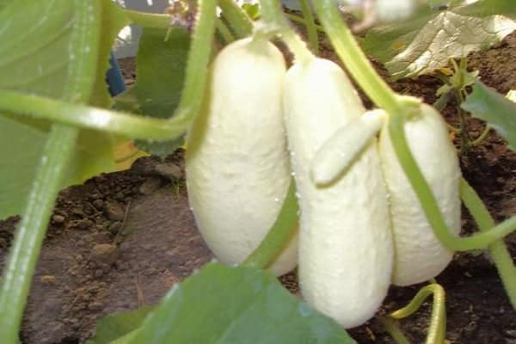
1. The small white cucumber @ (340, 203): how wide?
Approximately 3.5 cm.
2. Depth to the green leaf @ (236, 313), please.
Depth: 49.0 cm.
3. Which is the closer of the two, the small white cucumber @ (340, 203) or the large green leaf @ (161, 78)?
That would be the small white cucumber.
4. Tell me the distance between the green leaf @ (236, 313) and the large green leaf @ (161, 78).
Somewhere around 26.3 cm.
